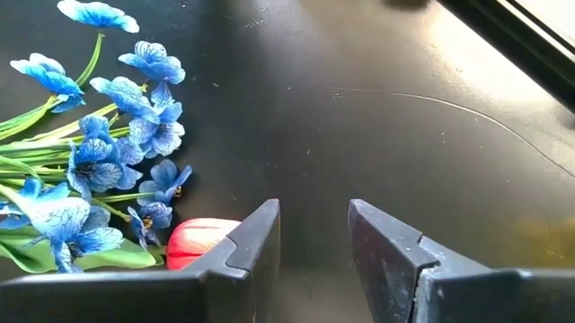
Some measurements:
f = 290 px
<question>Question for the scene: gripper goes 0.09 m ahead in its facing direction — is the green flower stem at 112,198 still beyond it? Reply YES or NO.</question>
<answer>NO.</answer>
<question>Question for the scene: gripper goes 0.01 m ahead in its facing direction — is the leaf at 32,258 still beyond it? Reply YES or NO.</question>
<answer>YES.</answer>
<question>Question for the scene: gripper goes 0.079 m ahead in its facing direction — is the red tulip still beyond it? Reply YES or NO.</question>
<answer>NO.</answer>
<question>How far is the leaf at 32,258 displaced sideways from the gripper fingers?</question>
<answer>0.142 m left.</answer>
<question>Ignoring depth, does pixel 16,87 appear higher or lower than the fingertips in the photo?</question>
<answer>Higher.</answer>
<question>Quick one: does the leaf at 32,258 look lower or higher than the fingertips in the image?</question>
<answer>Lower.</answer>
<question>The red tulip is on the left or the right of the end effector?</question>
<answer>Left.</answer>
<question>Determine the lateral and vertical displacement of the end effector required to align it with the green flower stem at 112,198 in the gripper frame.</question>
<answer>0.113 m left / 0.022 m down.</answer>
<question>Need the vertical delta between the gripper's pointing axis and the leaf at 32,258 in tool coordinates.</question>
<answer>0.042 m down.</answer>
